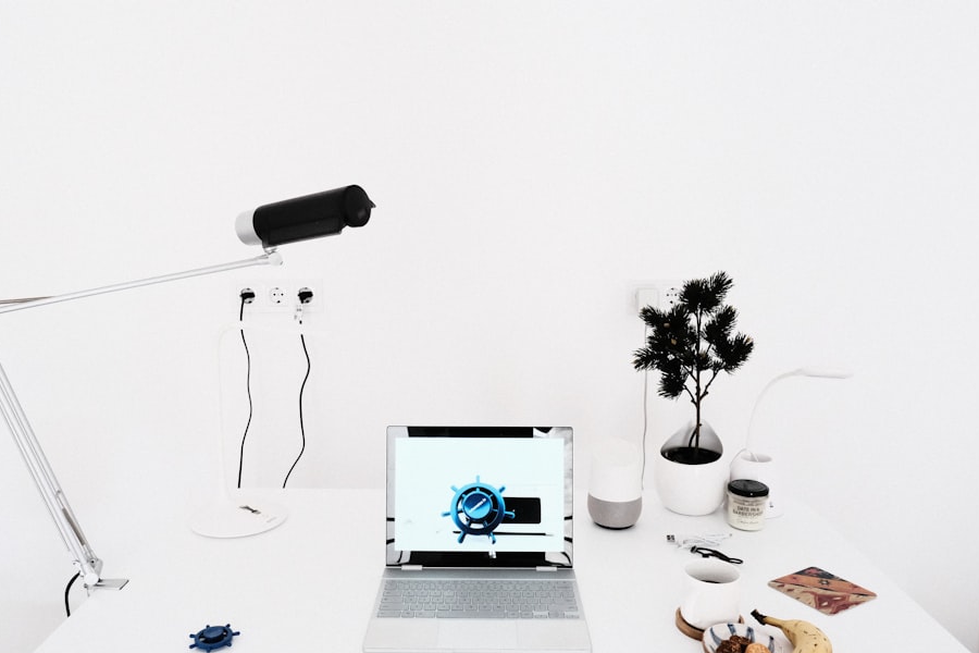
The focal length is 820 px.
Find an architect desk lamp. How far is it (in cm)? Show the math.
Location: (250, 231)
Edges: (32, 476), (355, 185)
Size in the image = √((355 - 32)² + (476 - 185)²) = 435 px
Actual size ≈ 63.4 cm
Distance = focal length × actual size / size in the image = 820 × 63.4 / 435 = 119.5 cm
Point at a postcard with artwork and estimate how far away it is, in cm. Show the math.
Location: (822, 590)
Edges: (771, 580), (874, 599)
Size in the image = √((874 - 771)² + (599 - 580)²) = 105 px
Actual size ≈ 14.6 cm
Distance = focal length × actual size / size in the image = 820 × 14.6 / 105 = 114.0 cm
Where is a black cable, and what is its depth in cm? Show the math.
Location: (249, 395)
Edges: (238, 487), (243, 293)
Size in the image = √((243 - 238)² + (487 - 293)²) = 194 px
Actual size ≈ 40.7 cm
Distance = focal length × actual size / size in the image = 820 × 40.7 / 194 = 172.0 cm
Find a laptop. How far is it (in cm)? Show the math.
Location: (479, 543)
Edges: (474, 652), (481, 428)
Size in the image = √((481 - 474)² + (652 - 428)²) = 224 px
Actual size ≈ 33.4 cm
Distance = focal length × actual size / size in the image = 820 × 33.4 / 224 = 122.3 cm
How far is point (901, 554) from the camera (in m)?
1.759
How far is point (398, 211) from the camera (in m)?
1.658
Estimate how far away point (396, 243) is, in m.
1.670
